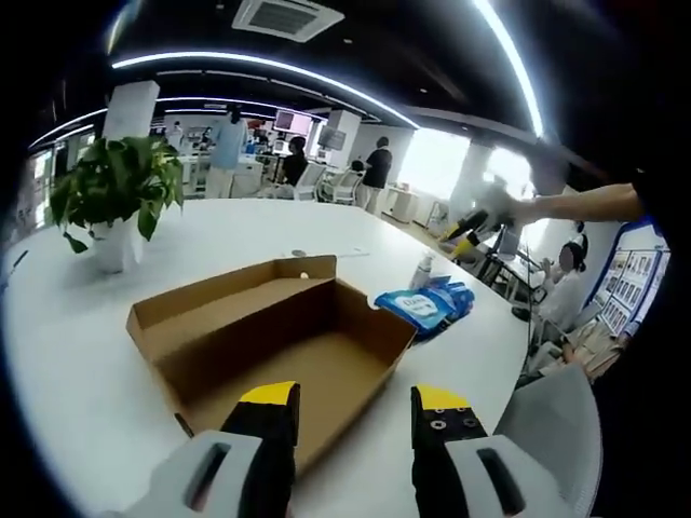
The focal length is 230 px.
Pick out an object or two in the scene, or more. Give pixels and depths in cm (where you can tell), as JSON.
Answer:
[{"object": "white oval table", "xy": [65, 356]}, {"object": "white pot", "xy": [117, 248]}, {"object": "open brown cardboard shoe box", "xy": [275, 345], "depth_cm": 30.5}]

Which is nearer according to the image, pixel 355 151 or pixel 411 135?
pixel 411 135

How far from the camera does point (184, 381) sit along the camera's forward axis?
0.594ft

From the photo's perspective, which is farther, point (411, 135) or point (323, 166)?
point (411, 135)

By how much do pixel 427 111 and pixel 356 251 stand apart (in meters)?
4.486

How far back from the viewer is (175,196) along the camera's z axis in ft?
1.222

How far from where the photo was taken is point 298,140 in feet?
7.123

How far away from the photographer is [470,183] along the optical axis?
3774mm

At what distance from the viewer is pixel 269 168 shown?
2.838 metres

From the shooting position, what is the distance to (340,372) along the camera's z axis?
30.8 centimetres

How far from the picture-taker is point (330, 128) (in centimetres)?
289.1

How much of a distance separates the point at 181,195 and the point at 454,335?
0.711 meters

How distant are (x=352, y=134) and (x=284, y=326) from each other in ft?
18.763

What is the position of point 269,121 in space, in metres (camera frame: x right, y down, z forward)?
(-2.102, -3.881, 4.309)

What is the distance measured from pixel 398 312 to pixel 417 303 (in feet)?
0.245

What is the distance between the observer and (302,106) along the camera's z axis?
4508 mm

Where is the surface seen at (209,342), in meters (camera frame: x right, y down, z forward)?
(-0.158, 0.069, 0.205)
